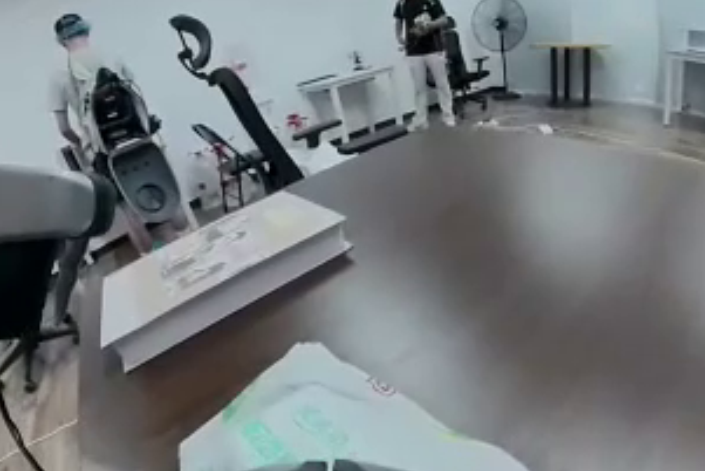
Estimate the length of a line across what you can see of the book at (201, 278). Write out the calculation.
Real size: about 27.4 cm
Edges: (100, 334), (328, 209)
Size in pixels = sqrt((328 - 100)^2 + (334 - 209)^2) = 260 px
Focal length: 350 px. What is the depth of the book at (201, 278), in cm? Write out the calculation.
Distance = focal length * real size / size in pixels = 350 * 27.4 / 260 = 36.9 cm
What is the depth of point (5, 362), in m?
1.730
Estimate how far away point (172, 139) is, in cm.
286.9
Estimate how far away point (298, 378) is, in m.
0.200
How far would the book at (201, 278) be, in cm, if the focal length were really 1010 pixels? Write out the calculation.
Distance = focal length * real size / size in pixels = 1010 * 27.4 / 260 = 106.4 cm
